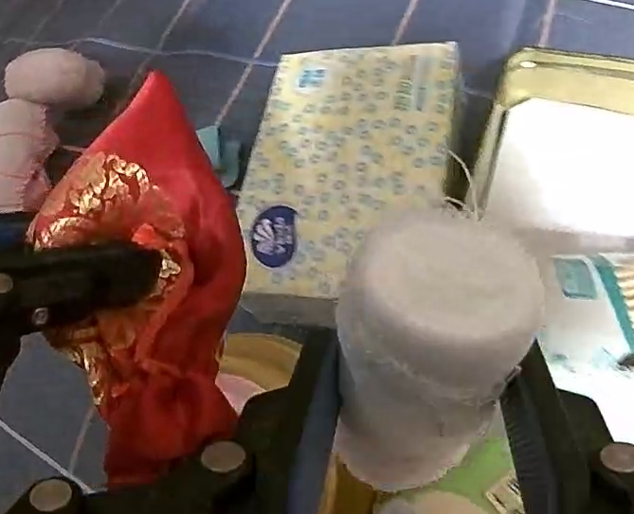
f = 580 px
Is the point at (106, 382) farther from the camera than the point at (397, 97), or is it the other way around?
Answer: point at (397, 97)
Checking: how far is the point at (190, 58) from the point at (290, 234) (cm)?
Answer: 20.8
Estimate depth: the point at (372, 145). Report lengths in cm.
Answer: 24.0
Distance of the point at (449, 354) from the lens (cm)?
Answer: 8.9
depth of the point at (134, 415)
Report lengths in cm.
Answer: 12.5
